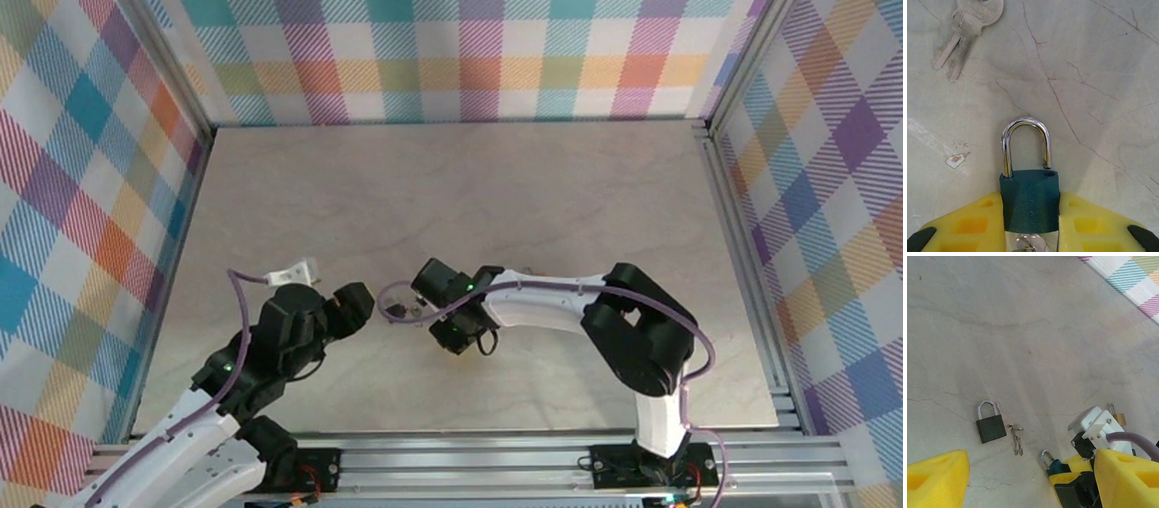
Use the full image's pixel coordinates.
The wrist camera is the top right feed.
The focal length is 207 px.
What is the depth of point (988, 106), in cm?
8.7
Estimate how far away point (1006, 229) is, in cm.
8.4
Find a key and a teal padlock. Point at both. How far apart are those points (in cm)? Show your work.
Key: at (1028, 243), depth ≈ 9.2 cm
Teal padlock: at (1029, 202), depth ≈ 8.2 cm
Gap in the image plane ≈ 2.2 cm
Depth gap = 9.2 - 8.2 = 1.0 cm
Distance = √(gap in the image plane² + depth gap²) = √(2.2² + 1.0²) = 2.4 cm
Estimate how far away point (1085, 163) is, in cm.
9.1
